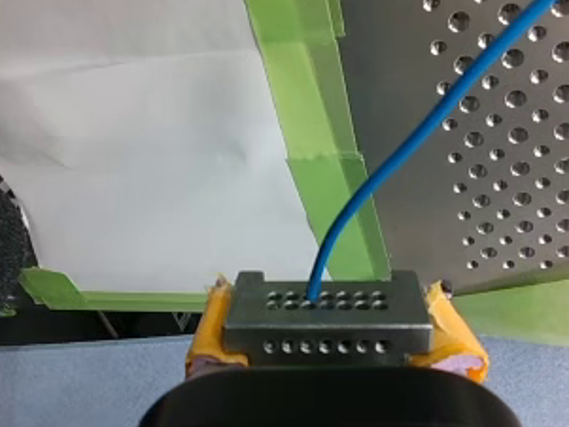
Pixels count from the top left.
Checking: how far is point [68, 27] from my camera right now? Measure in cm. Roughly is fine.
=> 31
Please report how much more distance separates the camera from point [188, 161] than from point [498, 127]. Measure in cm. Roughly is fine.
=> 8
How far away from the viewer does point [503, 327] sit? Measure in cm. Roughly is fine.
=> 36
